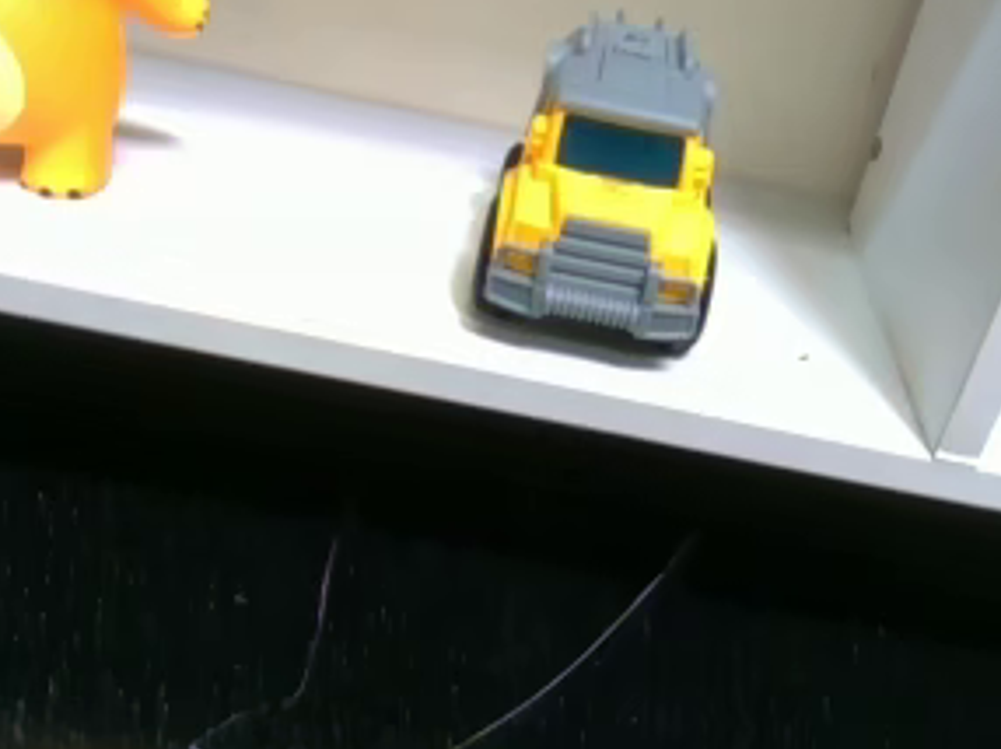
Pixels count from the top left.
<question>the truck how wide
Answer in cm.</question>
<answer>5.4 centimeters</answer>
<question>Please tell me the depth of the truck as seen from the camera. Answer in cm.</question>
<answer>28.2 centimeters</answer>
